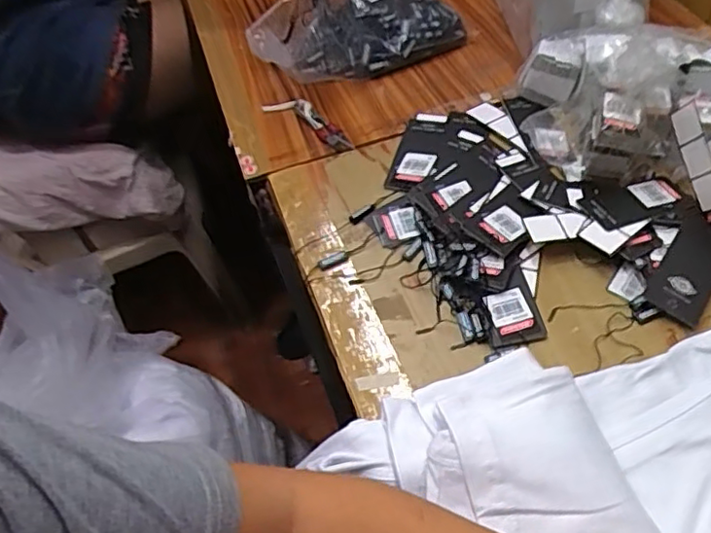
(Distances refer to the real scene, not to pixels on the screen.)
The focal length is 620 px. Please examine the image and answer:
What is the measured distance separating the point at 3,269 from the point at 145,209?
0.328 m

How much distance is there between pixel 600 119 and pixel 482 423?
32.8cm

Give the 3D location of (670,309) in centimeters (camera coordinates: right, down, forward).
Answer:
(26.7, 3.7, 50.6)

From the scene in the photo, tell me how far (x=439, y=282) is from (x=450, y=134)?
19.6cm

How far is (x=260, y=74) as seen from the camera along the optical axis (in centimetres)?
80.6

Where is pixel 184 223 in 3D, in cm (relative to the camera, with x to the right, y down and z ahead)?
(-33.9, -8.6, 127.1)

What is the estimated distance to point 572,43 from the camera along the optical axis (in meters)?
0.645

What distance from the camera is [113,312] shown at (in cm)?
110.8

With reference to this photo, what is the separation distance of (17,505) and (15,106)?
1028 millimetres

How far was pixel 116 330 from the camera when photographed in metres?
1.116

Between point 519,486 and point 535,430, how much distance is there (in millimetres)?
39

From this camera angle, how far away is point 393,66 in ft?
2.528

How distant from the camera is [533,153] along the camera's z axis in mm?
634

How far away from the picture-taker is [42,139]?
3.721ft

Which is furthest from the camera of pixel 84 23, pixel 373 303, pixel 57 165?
pixel 57 165

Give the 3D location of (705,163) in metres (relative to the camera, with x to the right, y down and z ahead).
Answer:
(0.322, -0.095, 0.547)

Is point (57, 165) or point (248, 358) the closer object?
point (57, 165)

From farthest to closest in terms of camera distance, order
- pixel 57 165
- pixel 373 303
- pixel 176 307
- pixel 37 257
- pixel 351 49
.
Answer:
1. pixel 176 307
2. pixel 37 257
3. pixel 57 165
4. pixel 351 49
5. pixel 373 303

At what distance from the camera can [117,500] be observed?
0.853 feet

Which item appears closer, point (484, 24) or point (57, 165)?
point (484, 24)

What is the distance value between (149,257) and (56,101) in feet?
1.146

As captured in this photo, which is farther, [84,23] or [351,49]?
[84,23]

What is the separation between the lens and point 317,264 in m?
0.580
